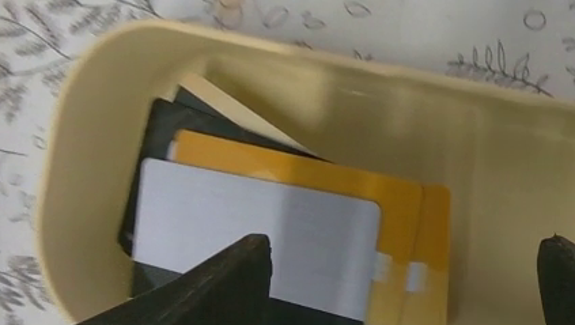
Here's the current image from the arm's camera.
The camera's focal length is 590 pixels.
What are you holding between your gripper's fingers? Nothing; the gripper is open.
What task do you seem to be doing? I seem to be reaching into a container to pick up or sort the flat cards in it.
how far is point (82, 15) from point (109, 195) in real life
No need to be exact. Approx. 3 in.
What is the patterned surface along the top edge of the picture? It's a white cloth or covering with a grey leaf-like pattern.
